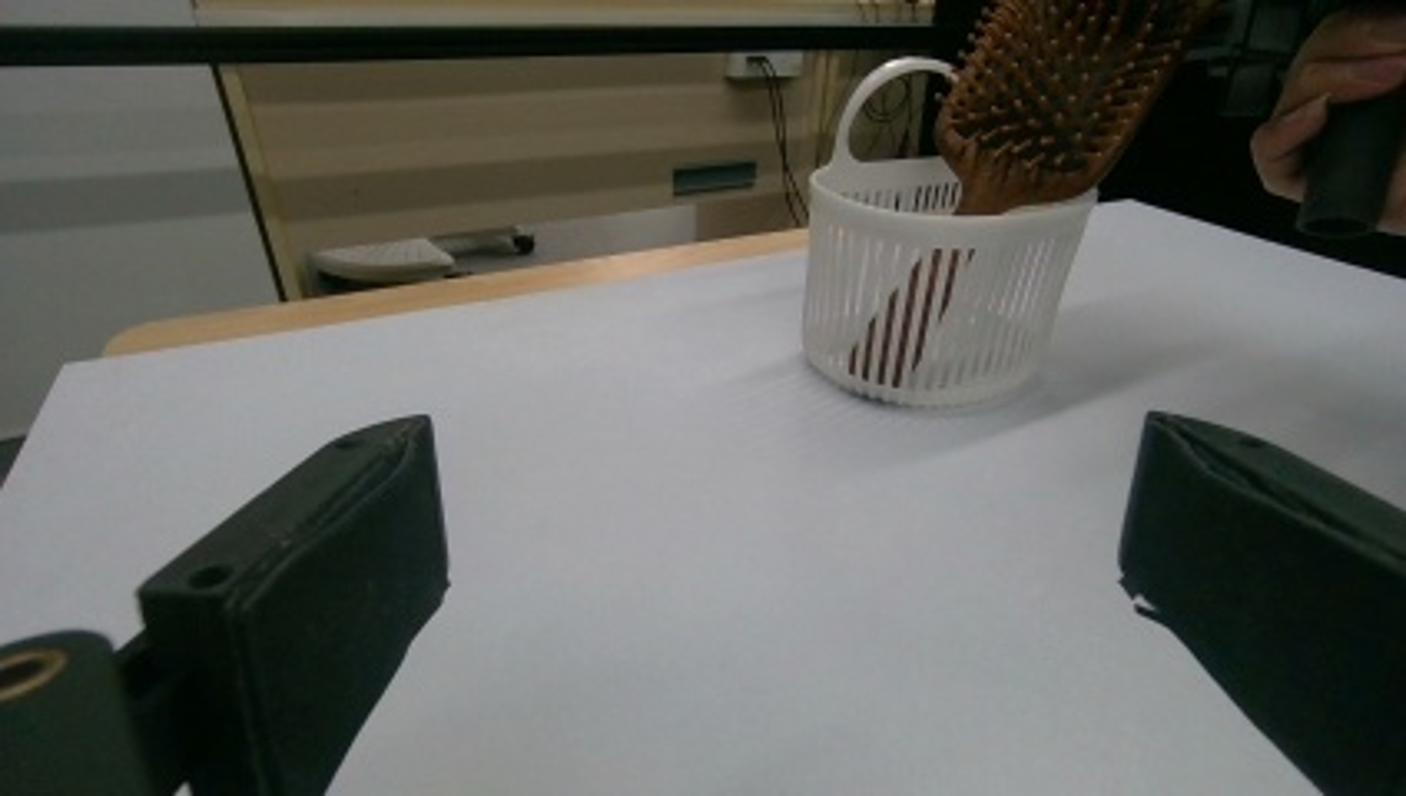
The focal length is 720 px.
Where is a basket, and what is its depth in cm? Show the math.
Position in the image: (933, 286)
Opposite edges: (815, 199), (1063, 282)
Size in pixels = sqrt((1063 - 815)^2 + (282 - 199)^2) = 262 px
Real size: about 11.8 cm
Depth = focal length * real size / size in pixels = 720 * 11.8 / 262 = 32.4 cm
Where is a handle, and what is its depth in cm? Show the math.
Position in the image: (1354, 150)
Opposite edges: (1333, 236), (1367, 101)
Size in pixels = sqrt((1367 - 1333)^2 + (236 - 101)^2) = 139 px
Real size: about 4.7 cm
Depth = focal length * real size / size in pixels = 720 * 4.7 / 139 = 24.3 cm
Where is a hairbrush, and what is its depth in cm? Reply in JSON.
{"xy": [1072, 61], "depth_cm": 30.7}
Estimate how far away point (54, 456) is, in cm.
28.5
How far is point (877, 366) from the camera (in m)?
0.329
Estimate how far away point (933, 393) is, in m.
0.328
